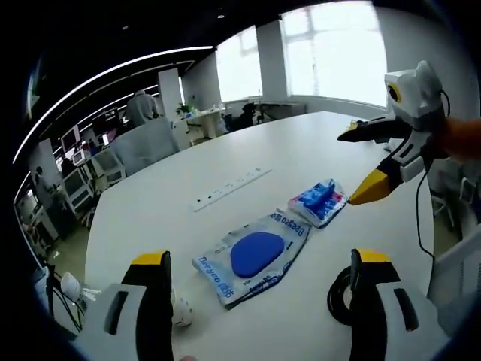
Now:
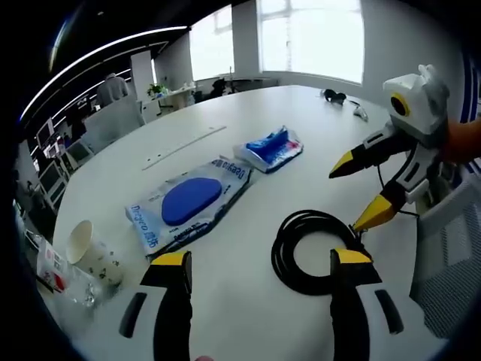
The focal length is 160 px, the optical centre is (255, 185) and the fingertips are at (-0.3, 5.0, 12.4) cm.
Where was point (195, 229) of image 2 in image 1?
[266, 282]
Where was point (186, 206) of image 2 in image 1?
[255, 260]
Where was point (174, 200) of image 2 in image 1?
[242, 253]
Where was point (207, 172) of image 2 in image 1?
[268, 226]
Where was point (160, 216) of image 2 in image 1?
[230, 268]
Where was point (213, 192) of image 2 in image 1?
[278, 248]
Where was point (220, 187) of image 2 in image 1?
[283, 243]
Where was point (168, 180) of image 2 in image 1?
[231, 232]
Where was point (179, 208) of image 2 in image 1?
[248, 262]
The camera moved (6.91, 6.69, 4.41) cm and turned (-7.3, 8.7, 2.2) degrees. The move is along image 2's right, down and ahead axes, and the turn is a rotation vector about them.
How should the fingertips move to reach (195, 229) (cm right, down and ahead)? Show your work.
In image 1: (266, 282)
Lens distortion: too large to triangulate
Depth ≈ 19.5 cm
Right of the camera ≈ -8.0 cm
Down from the camera ≈ 5.9 cm
From the fingertips = (right, down, depth) - fingertips = (-8.0, 5.9, 19.5) - (-0.3, 5.0, 12.4) = (-7.7, 0.9, 7.1) cm
Would the fingertips close on that exact spot? no
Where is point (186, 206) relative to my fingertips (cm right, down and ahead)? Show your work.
In image 1: (255, 260)
Lens distortion: too large to triangulate
Depth ≈ 22.2 cm
Right of the camera ≈ -10.3 cm
Down from the camera ≈ 3.2 cm
From the fingertips = (right, down, depth) - fingertips = (-10.3, 3.2, 22.2) - (-0.3, 5.0, 12.4) = (-10.0, -1.8, 9.8) cm
Would the fingertips close on that exact spot? no
